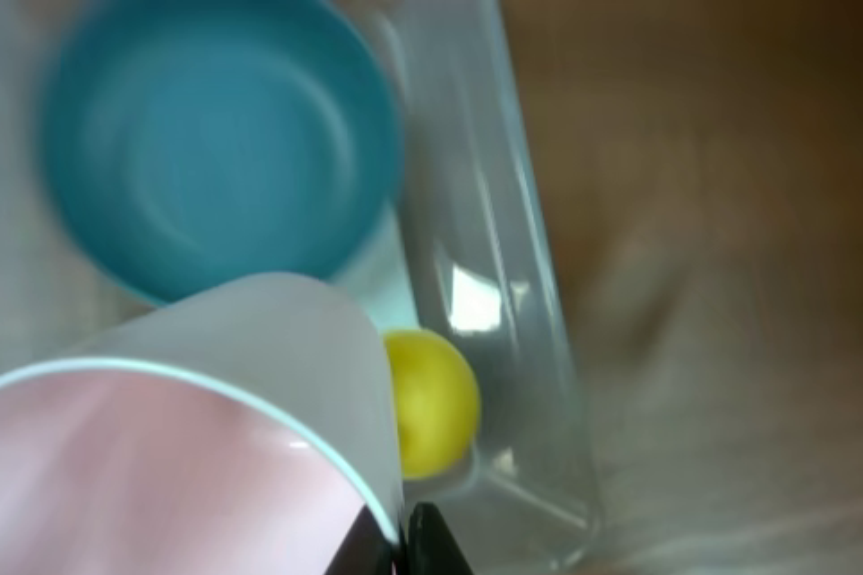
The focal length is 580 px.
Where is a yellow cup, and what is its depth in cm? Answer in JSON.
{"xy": [432, 398], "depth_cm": 29.4}
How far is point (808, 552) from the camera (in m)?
0.46
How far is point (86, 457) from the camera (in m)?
0.12
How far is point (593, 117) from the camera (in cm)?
47.1
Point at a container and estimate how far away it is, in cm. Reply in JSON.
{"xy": [521, 305], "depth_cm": 43.7}
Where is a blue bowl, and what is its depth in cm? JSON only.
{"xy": [217, 145], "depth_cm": 37.9}
